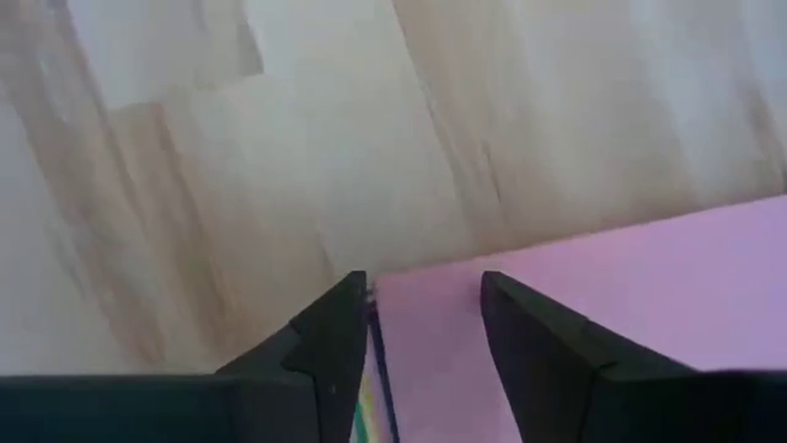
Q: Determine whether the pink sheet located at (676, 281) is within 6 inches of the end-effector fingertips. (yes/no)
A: Yes.
